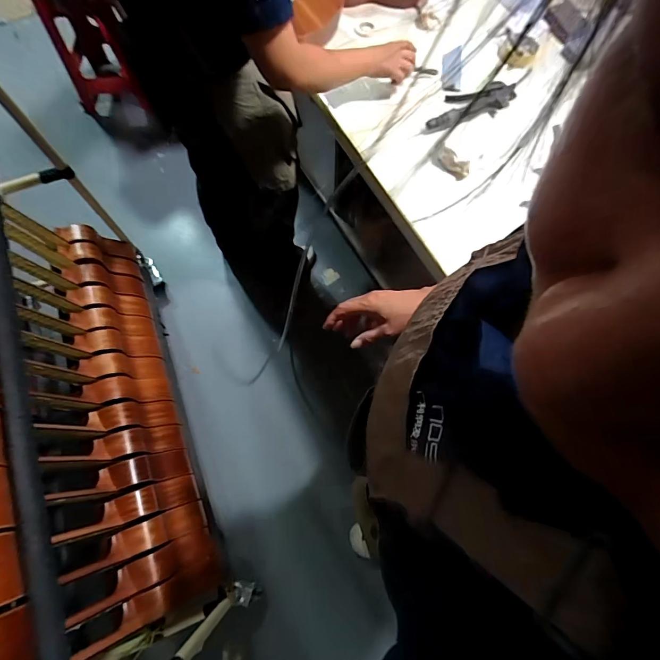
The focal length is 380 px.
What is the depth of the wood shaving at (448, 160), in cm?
76.6
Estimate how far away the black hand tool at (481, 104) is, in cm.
81.7
